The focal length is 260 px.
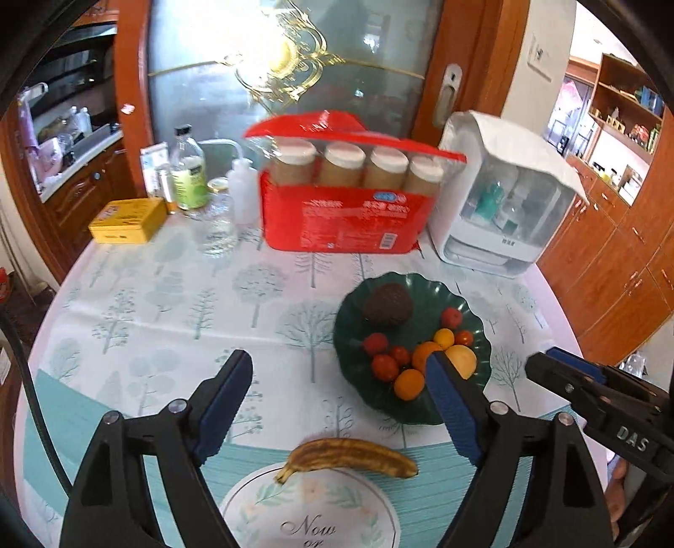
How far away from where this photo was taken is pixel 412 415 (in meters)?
0.276

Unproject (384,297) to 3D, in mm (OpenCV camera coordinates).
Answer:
(66, 16, 343)

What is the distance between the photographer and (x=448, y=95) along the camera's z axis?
1.319ft

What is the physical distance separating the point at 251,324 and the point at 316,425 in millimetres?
164

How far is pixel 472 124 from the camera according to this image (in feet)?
1.044

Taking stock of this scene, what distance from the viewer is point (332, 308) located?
0.388 meters

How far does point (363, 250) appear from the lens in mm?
468

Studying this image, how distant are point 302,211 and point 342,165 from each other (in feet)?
0.305

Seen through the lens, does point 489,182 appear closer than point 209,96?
Yes

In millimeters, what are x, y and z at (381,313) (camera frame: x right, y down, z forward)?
(61, 38, 343)

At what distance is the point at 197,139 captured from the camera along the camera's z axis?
462 mm

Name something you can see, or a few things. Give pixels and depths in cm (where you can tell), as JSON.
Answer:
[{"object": "brown avocado", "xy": [388, 304], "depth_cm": 34.0}, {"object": "glass", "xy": [219, 230]}, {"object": "yellow box", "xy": [129, 220], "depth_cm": 39.3}, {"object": "dark green scalloped plate", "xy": [472, 319], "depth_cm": 37.7}, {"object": "spotted banana", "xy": [350, 458], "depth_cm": 22.5}, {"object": "white lidded appliance", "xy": [506, 202], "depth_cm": 38.6}]

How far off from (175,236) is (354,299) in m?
0.379

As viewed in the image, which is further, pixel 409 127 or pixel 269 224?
pixel 409 127

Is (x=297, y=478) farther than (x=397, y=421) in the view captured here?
No

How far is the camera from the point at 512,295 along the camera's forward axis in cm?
46.3

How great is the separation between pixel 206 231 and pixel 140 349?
0.231m

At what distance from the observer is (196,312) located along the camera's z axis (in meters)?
0.347
